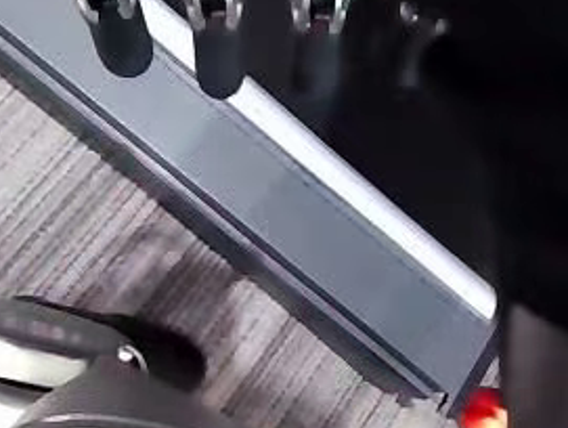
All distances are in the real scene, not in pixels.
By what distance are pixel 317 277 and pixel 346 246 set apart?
35 millimetres

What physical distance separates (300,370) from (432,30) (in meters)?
0.570

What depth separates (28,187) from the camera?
0.581 metres

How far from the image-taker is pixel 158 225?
605 mm

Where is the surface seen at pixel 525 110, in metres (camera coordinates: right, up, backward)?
(0.025, 0.011, -0.066)

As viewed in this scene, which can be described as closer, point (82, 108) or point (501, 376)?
point (501, 376)

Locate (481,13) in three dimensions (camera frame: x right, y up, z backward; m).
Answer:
(0.020, 0.020, -0.065)

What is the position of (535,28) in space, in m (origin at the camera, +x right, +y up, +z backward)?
(0.024, 0.018, -0.062)

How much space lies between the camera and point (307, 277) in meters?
0.490

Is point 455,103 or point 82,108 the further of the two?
point 82,108

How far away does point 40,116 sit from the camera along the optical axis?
1.953 ft

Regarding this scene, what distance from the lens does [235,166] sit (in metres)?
0.488

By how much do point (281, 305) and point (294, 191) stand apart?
6.35 inches

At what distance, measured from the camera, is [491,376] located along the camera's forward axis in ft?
2.131

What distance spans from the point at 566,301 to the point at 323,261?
0.421 m

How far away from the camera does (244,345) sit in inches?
23.84

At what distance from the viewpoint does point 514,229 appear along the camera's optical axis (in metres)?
0.075

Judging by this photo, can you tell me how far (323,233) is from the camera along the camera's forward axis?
49.7 centimetres

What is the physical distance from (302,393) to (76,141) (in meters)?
0.323

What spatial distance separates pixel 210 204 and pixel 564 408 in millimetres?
412

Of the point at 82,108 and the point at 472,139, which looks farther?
the point at 82,108
